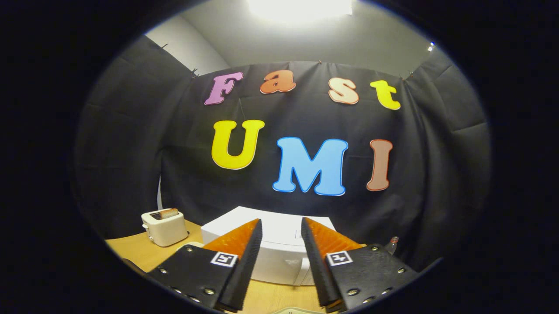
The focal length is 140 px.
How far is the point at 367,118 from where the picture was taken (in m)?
0.629

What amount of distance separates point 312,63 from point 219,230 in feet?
3.732

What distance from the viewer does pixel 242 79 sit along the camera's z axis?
787 millimetres

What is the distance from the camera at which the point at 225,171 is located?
2.298 feet

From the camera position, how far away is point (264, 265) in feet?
0.965

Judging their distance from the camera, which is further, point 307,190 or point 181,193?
point 181,193

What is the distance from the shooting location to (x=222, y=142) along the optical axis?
2.365ft

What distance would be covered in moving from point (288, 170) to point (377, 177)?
17.49 inches

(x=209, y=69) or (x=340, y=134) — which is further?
(x=209, y=69)

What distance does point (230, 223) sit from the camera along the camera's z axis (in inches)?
15.95

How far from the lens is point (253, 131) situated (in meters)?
0.706

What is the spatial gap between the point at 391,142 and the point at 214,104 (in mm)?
1076

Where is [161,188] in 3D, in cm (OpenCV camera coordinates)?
(-88.0, 21.6, 74.0)

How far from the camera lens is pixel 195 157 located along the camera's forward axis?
730 millimetres

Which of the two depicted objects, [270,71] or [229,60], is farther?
[229,60]

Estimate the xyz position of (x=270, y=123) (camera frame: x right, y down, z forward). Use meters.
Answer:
(-0.065, -0.231, 0.702)

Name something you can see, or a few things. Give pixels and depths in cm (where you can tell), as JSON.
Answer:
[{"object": "wooden table", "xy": [139, 253]}, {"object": "white microwave", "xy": [279, 241], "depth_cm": 32.8}, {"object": "white handle", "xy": [305, 271]}, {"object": "small bottle", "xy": [392, 245]}, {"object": "cream toaster", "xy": [165, 226]}]

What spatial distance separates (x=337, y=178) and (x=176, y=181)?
0.947 metres
